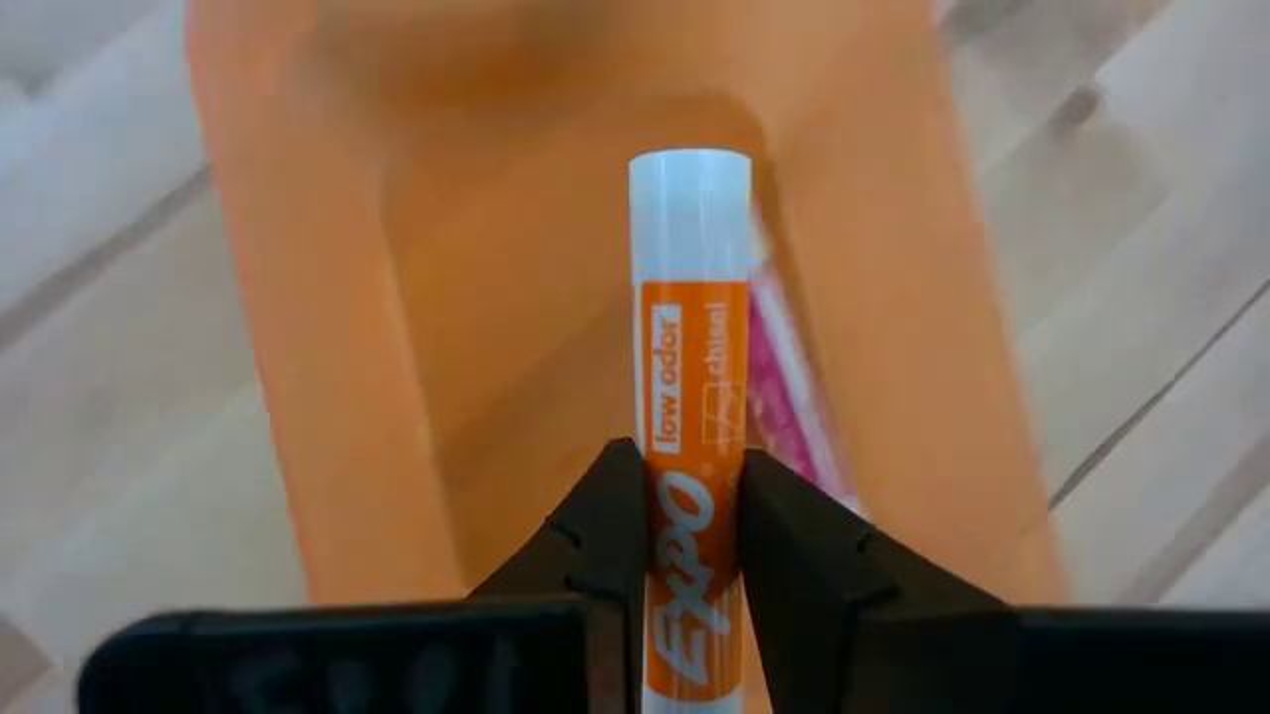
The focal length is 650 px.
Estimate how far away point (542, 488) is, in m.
0.171
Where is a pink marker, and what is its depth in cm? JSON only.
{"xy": [796, 397], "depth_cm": 16.3}
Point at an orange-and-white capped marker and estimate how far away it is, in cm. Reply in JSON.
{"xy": [691, 377], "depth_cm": 9.3}
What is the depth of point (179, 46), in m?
0.164
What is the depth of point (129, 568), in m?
0.159
